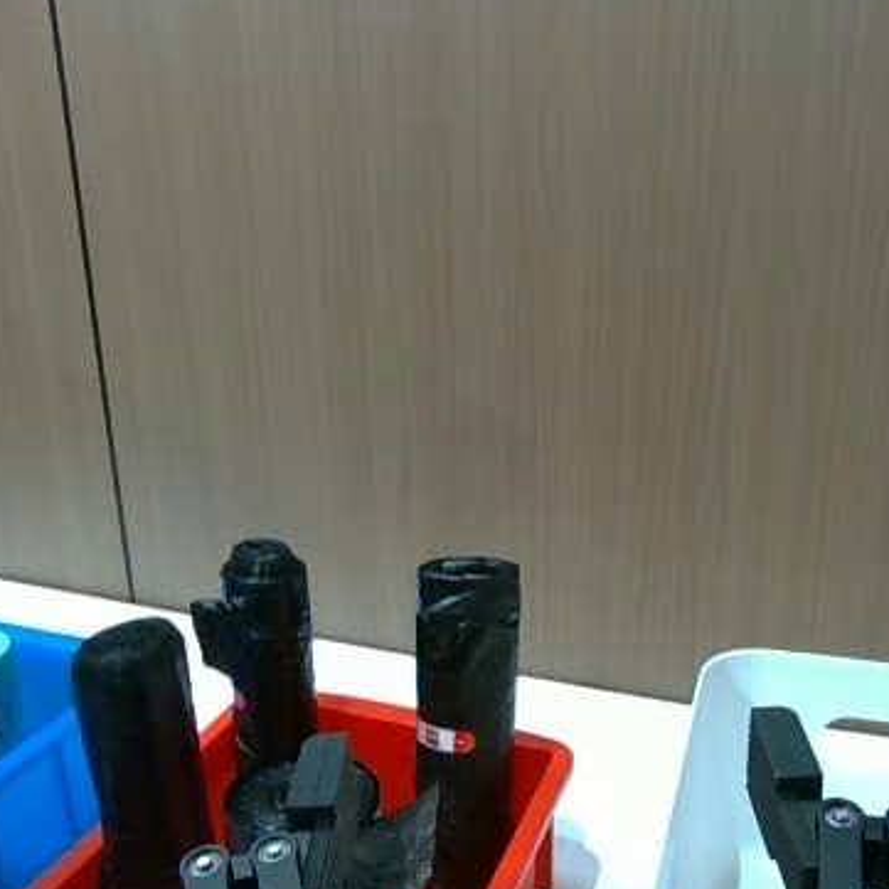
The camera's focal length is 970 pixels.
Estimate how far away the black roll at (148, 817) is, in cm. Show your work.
Physical size ≈ 3.8 cm
Edges: (103, 822), (206, 811)
Apparent size = sqrt((206 - 103)^2 + (822 - 811)^2) = 104 px
Distance = focal length * physical size / apparent size = 970 * 3.8 / 104 = 35.4 cm
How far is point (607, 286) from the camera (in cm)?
56.4
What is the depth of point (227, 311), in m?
0.648
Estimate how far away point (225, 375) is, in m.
0.663
